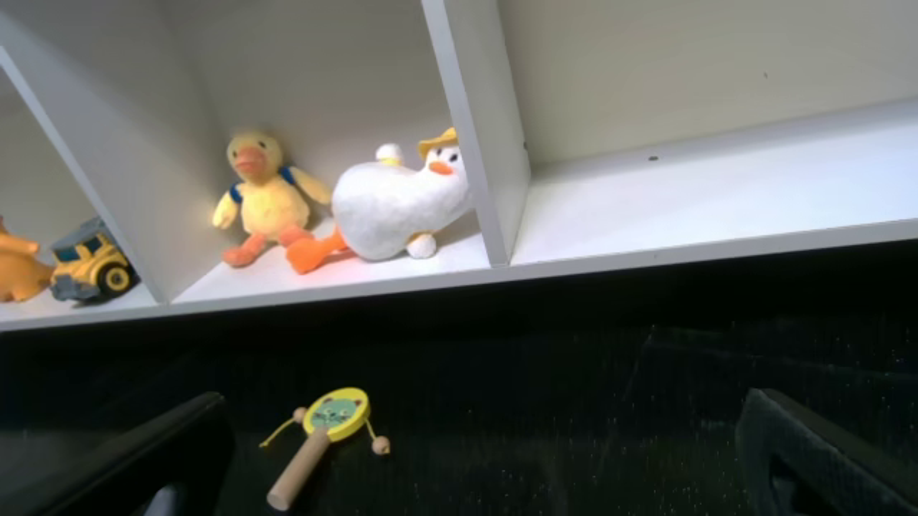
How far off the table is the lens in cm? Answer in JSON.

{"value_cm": 24.3}

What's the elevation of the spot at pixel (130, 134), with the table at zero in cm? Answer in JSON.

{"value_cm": 23.2}

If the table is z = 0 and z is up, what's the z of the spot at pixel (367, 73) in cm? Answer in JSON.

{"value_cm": 21.9}

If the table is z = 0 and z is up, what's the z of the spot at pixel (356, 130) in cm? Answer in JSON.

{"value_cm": 17.1}

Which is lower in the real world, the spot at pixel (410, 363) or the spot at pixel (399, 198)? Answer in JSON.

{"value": "spot at pixel (410, 363)"}

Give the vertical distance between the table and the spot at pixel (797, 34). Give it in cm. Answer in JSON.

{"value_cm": 15.7}

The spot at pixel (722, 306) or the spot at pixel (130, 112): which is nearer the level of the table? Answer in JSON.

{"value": "spot at pixel (722, 306)"}

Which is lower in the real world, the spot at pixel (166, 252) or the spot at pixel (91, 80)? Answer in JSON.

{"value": "spot at pixel (166, 252)"}

